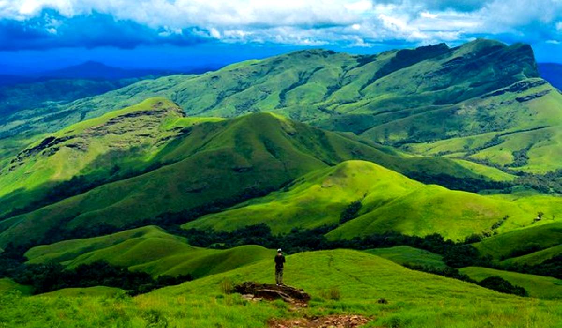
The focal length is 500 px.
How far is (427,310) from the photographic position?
37.7 metres

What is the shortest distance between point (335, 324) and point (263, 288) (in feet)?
41.9

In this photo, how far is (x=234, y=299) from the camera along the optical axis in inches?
1736

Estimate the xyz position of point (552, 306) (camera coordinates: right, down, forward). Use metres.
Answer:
(21.16, 11.06, 39.09)

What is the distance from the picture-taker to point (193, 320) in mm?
33531

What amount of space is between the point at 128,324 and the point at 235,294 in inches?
696

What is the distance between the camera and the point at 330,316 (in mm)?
40625

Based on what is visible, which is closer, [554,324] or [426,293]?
[554,324]

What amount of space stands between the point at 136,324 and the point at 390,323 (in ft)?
54.5

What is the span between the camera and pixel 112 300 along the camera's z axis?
132ft

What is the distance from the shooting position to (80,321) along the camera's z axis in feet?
104

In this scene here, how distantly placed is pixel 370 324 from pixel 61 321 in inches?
801

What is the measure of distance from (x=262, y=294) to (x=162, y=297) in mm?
9635

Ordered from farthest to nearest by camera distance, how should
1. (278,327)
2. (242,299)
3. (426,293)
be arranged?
(426,293)
(242,299)
(278,327)

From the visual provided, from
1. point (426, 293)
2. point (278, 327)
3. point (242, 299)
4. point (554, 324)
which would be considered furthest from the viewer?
point (426, 293)

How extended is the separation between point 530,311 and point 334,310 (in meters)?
15.3

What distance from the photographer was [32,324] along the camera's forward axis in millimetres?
31438

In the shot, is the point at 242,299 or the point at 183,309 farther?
the point at 242,299

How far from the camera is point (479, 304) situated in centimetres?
4416

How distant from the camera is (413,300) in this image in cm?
5466

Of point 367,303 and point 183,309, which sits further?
point 367,303

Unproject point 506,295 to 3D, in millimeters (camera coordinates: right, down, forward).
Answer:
(31454, 18324, 70062)

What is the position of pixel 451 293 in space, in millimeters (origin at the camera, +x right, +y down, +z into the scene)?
(22176, 16822, 65250)
